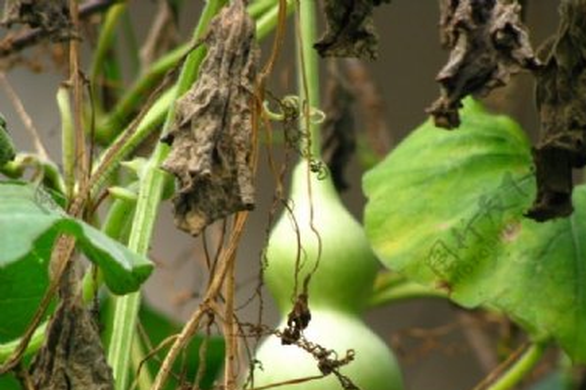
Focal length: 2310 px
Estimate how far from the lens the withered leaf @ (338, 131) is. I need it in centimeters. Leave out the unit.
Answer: 129.1
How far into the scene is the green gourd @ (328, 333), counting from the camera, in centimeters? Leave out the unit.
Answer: 116.7
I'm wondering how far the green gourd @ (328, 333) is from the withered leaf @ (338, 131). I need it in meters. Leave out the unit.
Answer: 0.165
